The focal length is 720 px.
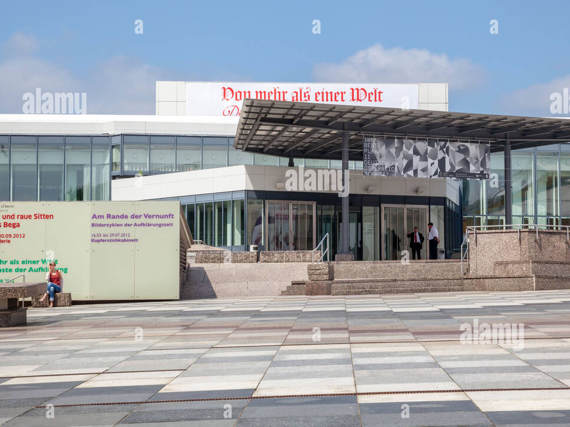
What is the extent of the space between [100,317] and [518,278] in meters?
14.2

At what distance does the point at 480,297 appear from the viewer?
20.4 meters

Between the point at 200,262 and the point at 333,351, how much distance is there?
18720 mm

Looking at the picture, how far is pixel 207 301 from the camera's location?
74.9 feet

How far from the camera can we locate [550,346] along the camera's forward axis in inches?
378

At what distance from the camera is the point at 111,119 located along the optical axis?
5232 cm

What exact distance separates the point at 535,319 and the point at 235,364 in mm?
6792

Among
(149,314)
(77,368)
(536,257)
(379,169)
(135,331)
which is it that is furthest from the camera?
(379,169)

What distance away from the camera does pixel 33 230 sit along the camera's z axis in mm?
22358

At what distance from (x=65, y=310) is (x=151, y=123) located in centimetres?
2620

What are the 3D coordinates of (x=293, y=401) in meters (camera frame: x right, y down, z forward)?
(0.08, 1.75, 6.67)

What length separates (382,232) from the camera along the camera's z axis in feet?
116

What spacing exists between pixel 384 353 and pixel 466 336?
2.15 meters

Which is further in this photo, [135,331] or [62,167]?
[62,167]

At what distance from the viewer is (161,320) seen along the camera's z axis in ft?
52.4

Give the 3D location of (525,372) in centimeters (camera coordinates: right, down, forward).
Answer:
(262, 173, 771)

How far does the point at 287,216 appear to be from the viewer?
1361 inches

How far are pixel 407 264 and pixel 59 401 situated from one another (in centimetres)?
1921

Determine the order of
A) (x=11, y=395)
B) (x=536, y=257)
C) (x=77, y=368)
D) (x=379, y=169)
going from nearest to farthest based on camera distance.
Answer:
(x=11, y=395) < (x=77, y=368) < (x=536, y=257) < (x=379, y=169)

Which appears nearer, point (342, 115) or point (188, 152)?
point (342, 115)

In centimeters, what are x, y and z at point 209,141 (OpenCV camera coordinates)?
(-475, -456, 4526)

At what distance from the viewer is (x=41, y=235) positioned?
22380 mm
